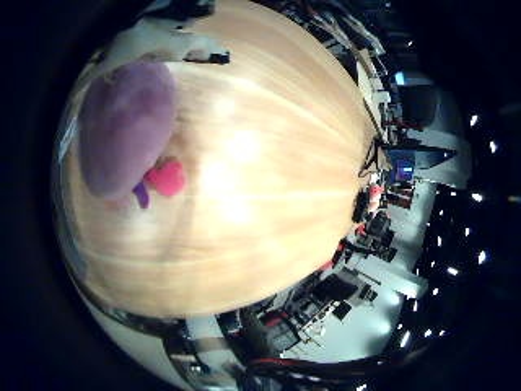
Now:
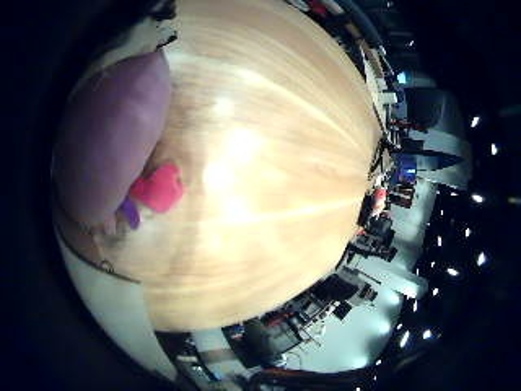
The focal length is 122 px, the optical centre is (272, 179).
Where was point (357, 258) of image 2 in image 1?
[356, 258]
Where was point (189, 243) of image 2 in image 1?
[188, 225]
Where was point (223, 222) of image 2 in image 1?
[219, 206]
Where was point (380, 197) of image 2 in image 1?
[374, 194]
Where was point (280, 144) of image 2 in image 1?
[268, 139]
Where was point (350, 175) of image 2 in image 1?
[340, 169]
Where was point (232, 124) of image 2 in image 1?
[226, 123]
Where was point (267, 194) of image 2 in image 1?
[257, 183]
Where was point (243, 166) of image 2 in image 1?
[235, 158]
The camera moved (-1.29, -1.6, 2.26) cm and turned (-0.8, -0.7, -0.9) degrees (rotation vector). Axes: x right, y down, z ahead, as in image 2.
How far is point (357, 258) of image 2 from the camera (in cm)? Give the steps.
Match in image 1: (356, 258)
Lens distortion: too large to triangulate
Estimated depth ≈ 294.4 cm
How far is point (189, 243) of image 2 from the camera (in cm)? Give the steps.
Match in image 1: (188, 225)
Lens distortion: too large to triangulate
Estimated depth ≈ 10.7 cm
